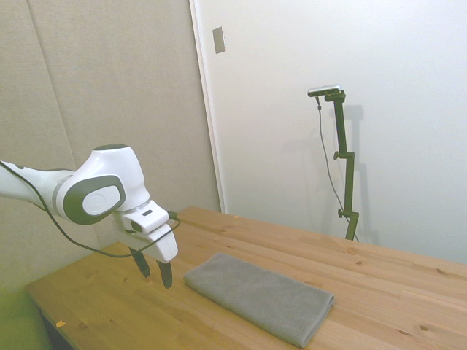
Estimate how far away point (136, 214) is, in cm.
60.1
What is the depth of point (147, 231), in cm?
57.7
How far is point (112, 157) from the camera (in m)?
0.561
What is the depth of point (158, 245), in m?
0.587
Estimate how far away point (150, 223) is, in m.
0.582
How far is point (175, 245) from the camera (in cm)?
61.6
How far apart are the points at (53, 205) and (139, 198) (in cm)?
15.4
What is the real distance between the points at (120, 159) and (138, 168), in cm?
4.4
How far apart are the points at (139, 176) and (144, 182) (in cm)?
2.1
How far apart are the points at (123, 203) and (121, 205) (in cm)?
0.6
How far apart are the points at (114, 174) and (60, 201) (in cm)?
10.1
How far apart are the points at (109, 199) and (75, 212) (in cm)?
5.9
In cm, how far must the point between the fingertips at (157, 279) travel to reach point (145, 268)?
4.5
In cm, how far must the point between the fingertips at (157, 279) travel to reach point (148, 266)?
4.5
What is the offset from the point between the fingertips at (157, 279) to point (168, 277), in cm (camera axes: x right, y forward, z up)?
3.5, -4.3, 2.1
